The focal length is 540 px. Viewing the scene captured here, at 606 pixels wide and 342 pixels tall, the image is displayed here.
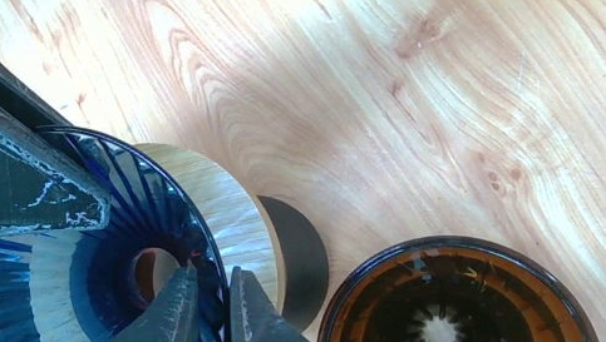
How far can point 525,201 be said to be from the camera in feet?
0.990

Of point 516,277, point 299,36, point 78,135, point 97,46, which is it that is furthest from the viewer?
point 97,46

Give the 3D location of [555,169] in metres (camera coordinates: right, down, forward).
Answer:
(0.127, 0.000, 0.301)

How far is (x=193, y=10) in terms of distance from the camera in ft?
1.151

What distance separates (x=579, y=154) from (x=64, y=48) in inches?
12.74

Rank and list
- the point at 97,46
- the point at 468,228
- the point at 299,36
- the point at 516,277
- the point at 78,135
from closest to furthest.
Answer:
the point at 78,135 < the point at 516,277 < the point at 468,228 < the point at 299,36 < the point at 97,46

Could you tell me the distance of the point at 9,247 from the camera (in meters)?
0.166

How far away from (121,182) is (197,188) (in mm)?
37

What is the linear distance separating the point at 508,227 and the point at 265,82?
6.26 inches

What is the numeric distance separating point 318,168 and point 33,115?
0.672 feet

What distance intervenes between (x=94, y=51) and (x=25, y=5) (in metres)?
0.073

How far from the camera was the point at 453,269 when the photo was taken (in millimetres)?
242

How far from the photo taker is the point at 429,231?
1.011ft

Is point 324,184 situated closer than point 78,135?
No

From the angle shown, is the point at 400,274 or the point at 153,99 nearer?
the point at 400,274

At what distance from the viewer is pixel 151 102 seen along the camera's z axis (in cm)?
34.9

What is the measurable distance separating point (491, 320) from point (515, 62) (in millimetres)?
137

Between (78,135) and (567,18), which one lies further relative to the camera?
(567,18)

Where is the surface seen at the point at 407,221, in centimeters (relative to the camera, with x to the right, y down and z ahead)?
(5.6, 2.8, 31.1)

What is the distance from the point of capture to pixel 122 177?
0.147m

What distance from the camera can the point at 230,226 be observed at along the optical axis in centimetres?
18.0

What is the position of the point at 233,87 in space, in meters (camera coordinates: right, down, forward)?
(-0.044, -0.052, 0.340)

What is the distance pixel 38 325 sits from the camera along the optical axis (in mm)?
173
